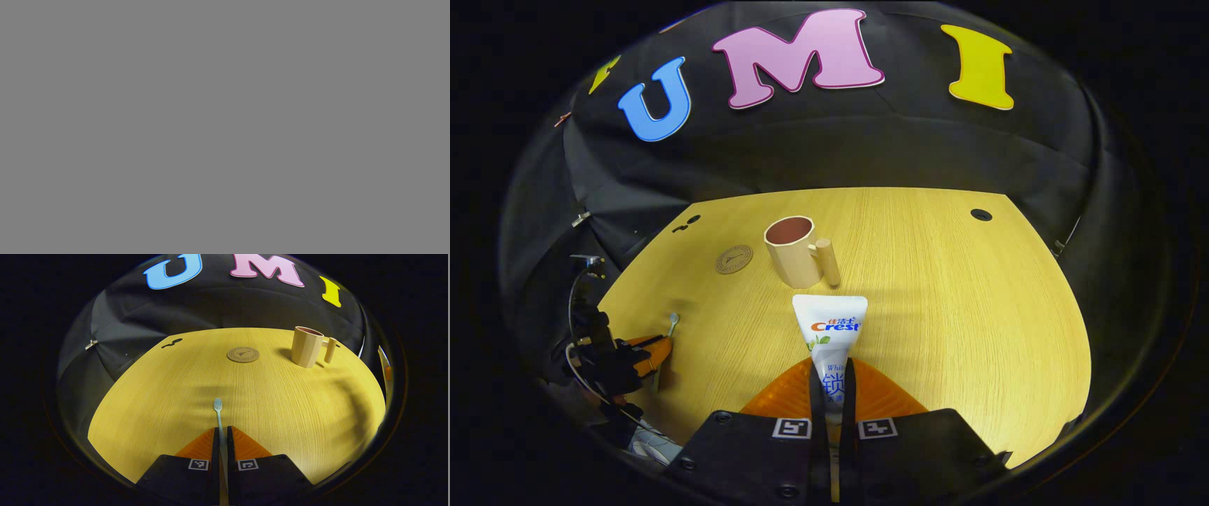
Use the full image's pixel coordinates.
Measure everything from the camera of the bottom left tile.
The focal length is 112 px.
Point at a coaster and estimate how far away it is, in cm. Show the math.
Location: (242, 354)
Endpoints: (226, 355), (259, 355)
Size in the image = 259 - 226 = 33 px
True size: about 8.9 cm
Distance from the camera = focal length * true size / size in the image = 112 * 8.9 / 33 = 30.2 cm
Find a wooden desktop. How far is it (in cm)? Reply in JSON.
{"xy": [168, 394], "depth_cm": 21.5}
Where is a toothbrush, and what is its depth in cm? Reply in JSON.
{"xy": [218, 408], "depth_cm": 17.4}
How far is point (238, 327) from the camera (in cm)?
50.3
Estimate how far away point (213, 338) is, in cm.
41.6
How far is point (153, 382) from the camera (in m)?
0.249
